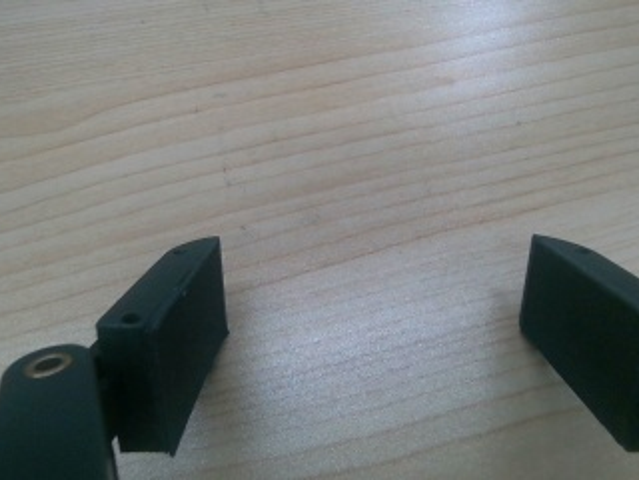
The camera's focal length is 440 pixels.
- Estimate the real-world distance between the surface at 398,207 and the surface at 498,61.
[A] 0.504 m
[B] 0.073 m
[C] 0.265 m
[D] 0.139 m
- [B]
- Which is farther out, the surface at 2,137 or the surface at 454,311?
[A] the surface at 2,137
[B] the surface at 454,311
- [A]
- am i right that the surface at 186,321 is further from camera than the surface at 498,61
[A] No
[B] Yes
- [A]
- Report the depth value at the surface at 398,207.
[A] 0.058 m
[B] 0.027 m
[C] 0.126 m
- [C]
- Give the 3D distance separating the surface at 366,295 and the surface at 444,113.
[A] 0.219 m
[B] 0.069 m
[C] 0.123 m
[D] 0.039 m
- [B]
- Is the surface at 444,113 located more distant from the camera compared to the surface at 366,295?
[A] No
[B] Yes
- [B]
